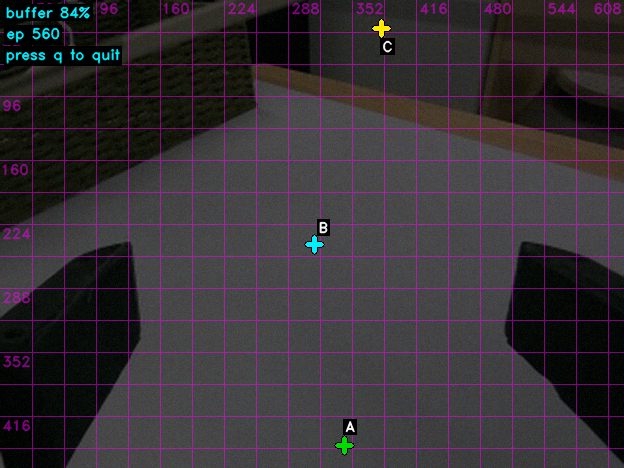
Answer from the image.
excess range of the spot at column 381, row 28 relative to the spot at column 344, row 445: 1319 millimetres
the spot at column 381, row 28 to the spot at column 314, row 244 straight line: 1436 millimetres
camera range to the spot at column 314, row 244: 338 millimetres
